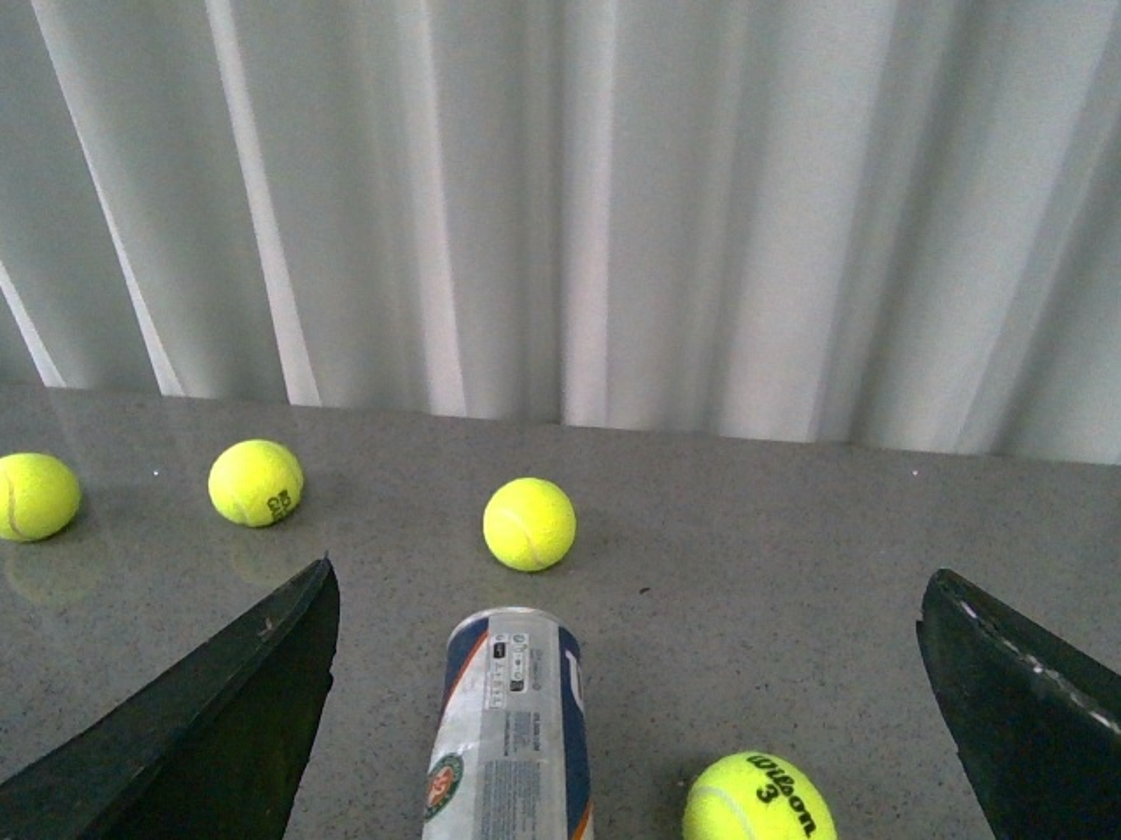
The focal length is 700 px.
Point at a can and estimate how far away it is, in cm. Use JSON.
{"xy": [508, 769], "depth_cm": 29.8}
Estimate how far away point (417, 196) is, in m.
0.625
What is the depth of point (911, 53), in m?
0.525
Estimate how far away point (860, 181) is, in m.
0.556
